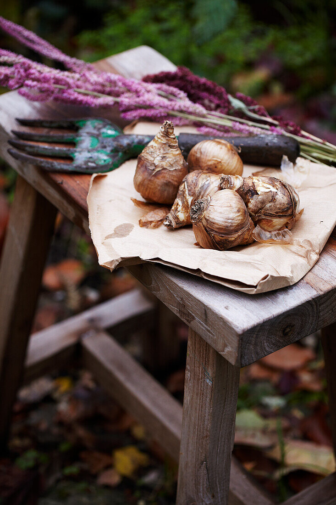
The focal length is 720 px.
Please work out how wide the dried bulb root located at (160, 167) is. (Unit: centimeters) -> About 4.4 centimetres
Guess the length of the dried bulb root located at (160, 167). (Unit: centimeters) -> About 7.1 centimetres
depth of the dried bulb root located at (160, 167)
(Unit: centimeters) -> About 62.0 centimetres
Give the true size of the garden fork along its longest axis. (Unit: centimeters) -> About 28.1 centimetres
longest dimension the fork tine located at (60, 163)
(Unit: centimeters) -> About 10.4 centimetres
